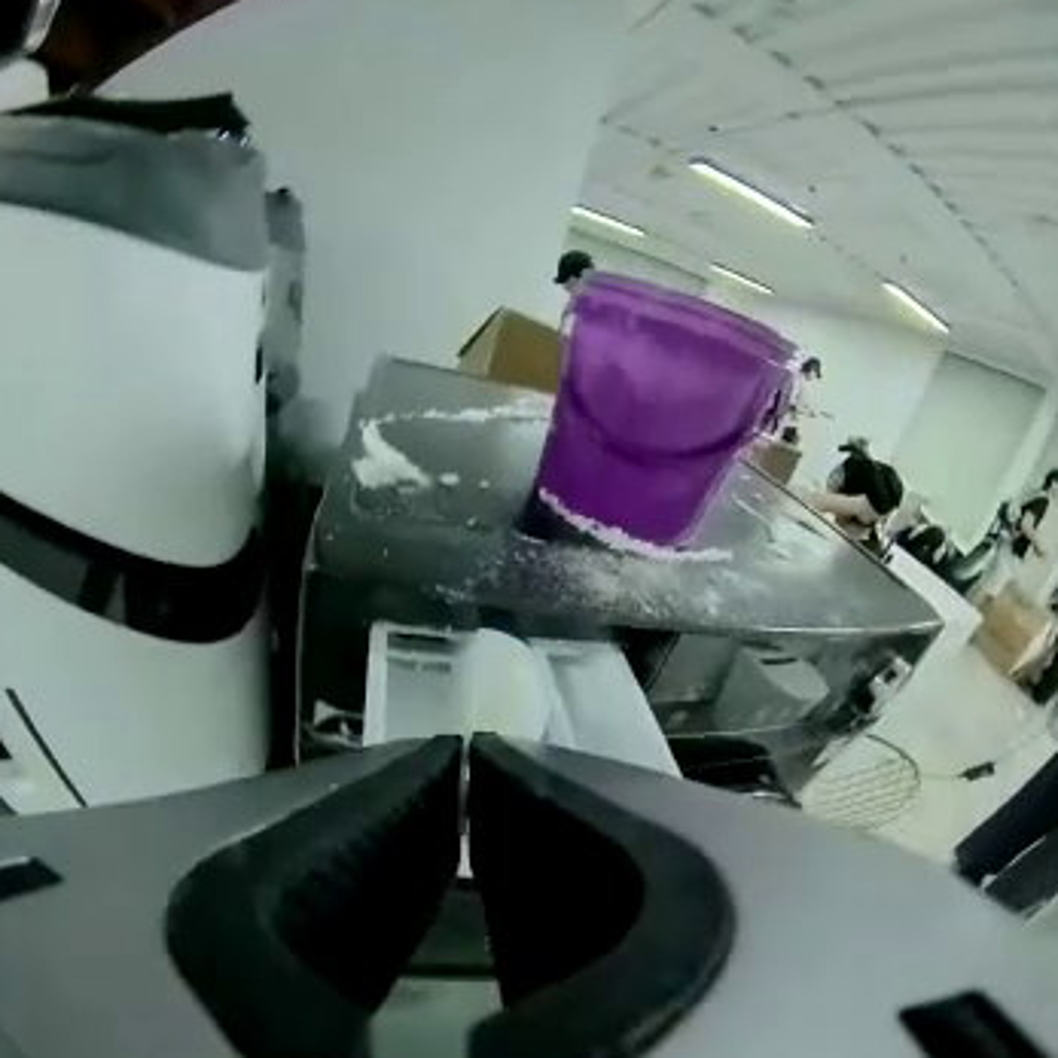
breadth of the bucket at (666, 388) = 0.129 m
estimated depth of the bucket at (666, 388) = 0.260 m
